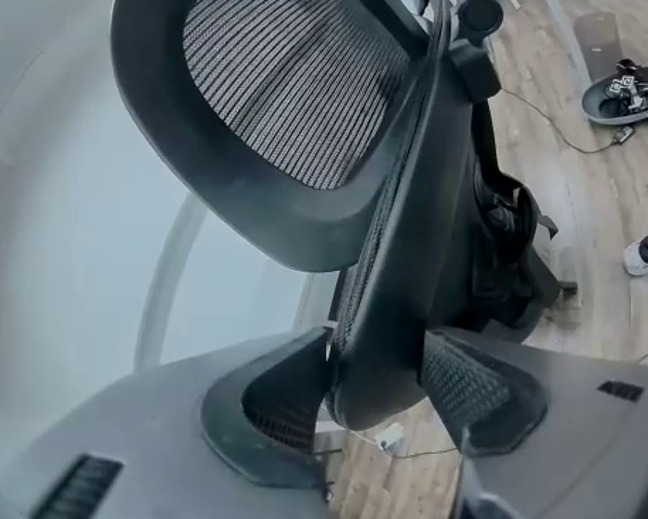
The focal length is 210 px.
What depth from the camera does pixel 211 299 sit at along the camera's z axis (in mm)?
1534

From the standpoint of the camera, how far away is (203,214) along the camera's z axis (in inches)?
58.36

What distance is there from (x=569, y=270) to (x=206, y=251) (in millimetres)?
2037

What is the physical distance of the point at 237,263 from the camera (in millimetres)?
1607

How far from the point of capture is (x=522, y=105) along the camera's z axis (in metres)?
0.722

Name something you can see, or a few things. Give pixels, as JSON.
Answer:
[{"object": "headrest", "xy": [275, 75]}]

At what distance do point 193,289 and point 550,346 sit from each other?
1989 mm

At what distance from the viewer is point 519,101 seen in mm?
736

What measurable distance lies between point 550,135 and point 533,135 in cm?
9.8

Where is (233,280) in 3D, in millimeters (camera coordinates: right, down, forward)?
(-668, 159, 1596)

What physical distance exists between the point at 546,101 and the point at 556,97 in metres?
0.066

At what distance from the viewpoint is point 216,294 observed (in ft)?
5.077

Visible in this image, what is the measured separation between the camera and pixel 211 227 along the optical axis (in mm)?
1517

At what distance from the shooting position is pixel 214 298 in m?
1.544

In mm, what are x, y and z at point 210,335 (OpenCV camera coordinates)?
(-831, 559, 1530)
